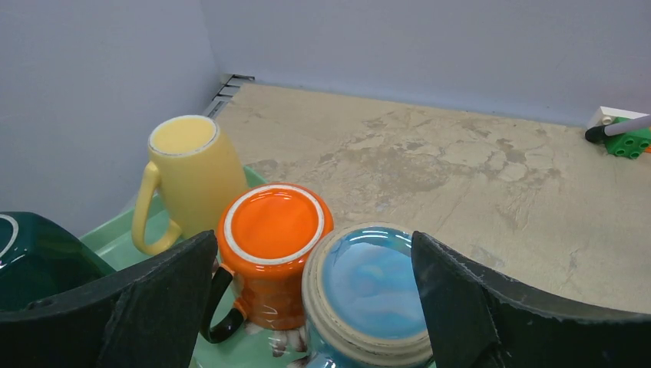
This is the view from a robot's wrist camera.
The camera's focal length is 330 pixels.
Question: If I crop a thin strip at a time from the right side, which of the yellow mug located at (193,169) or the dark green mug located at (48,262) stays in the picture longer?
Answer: the dark green mug

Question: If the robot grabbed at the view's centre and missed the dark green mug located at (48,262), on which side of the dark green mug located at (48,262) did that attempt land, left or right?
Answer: right

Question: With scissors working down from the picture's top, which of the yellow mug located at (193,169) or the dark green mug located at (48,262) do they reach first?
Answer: the yellow mug

